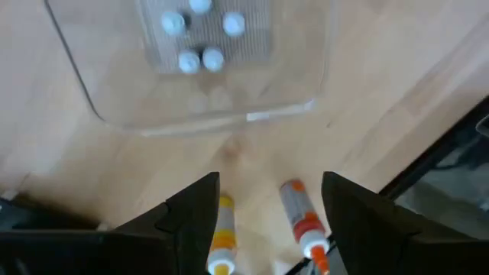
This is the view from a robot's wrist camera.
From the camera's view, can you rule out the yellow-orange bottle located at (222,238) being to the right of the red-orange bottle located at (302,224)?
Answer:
yes
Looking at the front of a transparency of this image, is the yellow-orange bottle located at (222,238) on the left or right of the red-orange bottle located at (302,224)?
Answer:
left
